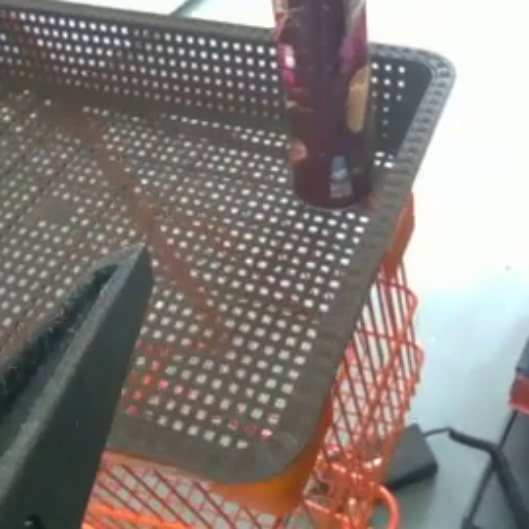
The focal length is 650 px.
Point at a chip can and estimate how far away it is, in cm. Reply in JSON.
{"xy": [322, 69], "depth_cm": 38.8}
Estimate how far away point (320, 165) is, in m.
0.442
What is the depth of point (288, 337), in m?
0.417
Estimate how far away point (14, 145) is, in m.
0.553
